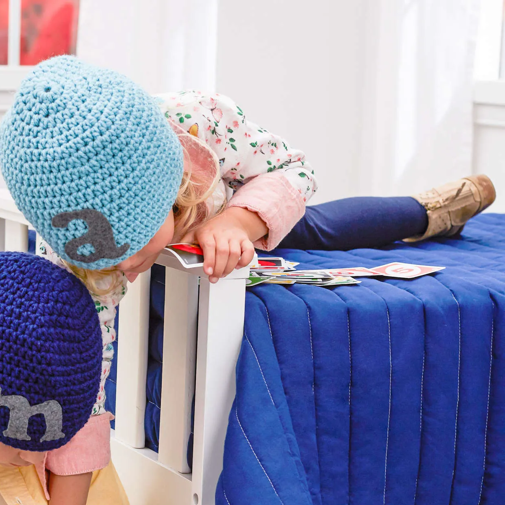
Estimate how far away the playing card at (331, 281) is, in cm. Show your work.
Edges: (308, 284), (359, 280)
Real size ≈ 5.7 cm
Size in the image = √((359 − 308)² + (284 − 280)²) = 51 px
Focal length ≈ 2070 px
Distance = focal length × real size / size in the image = 2070 × 5.7 / 51 = 231.4 cm
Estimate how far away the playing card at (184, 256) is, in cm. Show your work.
Edges: (166, 249), (201, 249)
Real size ≈ 3.7 cm
Size in the image = 201 − 166 = 35 px
Distance = focal length × real size / size in the image = 2070 × 3.7 / 35 = 218.8 cm
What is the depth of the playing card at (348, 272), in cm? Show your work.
Edges: (328, 271), (373, 271)
Real size ≈ 5.2 cm
Size in the image = 373 − 328 = 45 px
Distance = focal length × real size / size in the image = 2070 × 5.2 / 45 = 239.2 cm
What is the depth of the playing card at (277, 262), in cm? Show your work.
Edges: (256, 262), (299, 263)
Real size ≈ 5.0 cm
Size in the image = √((299 − 256)² + (263 − 262)²) = 43 px
Distance = focal length × real size / size in the image = 2070 × 5.0 / 43 = 240.7 cm
